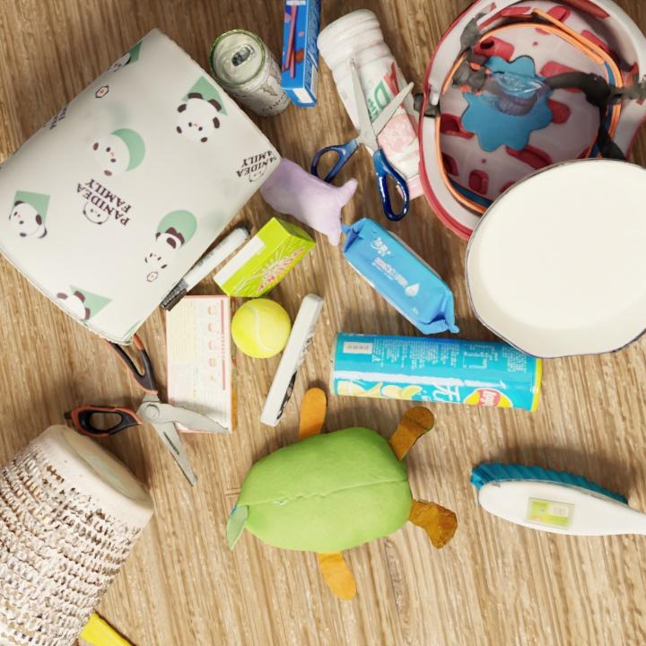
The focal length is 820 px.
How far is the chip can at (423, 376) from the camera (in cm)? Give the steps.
Edge pixels: (332, 362), (542, 379)
Actual size parallel to the image plane ≈ 22.1 cm
Size in pixels = √((542 - 332)² + (379 - 362)²) = 211 px
Distance from the camera = focal length · actual size / size in pixels = 820 · 22.1 / 211 = 85.9 cm
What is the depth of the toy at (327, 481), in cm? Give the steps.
Edge pixels: (226, 523), (457, 521)
Actual size parallel to the image plane ≈ 24.7 cm
Size in pixels = √((457 - 226)² + (523 - 521)²) = 231 px
Distance from the camera = focal length · actual size / size in pixels = 820 · 24.7 / 231 = 87.7 cm
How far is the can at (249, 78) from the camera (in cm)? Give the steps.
Edge pixels: (219, 36), (282, 111)
Actual size parallel to the image plane ≈ 10.1 cm
Size in pixels = √((282 - 219)² + (111 - 36)²) = 98 px
Distance from the camera = focal length · actual size / size in pixels = 820 · 10.1 / 98 = 84.5 cm
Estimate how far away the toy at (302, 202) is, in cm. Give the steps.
Edge pixels: (260, 187), (341, 213)
Actual size parallel to the image plane ≈ 9.2 cm
Size in pixels = √((341 - 260)² + (213 - 187)²) = 85 px
Distance from the camera = focal length · actual size / size in pixels = 820 · 9.2 / 85 = 88.8 cm
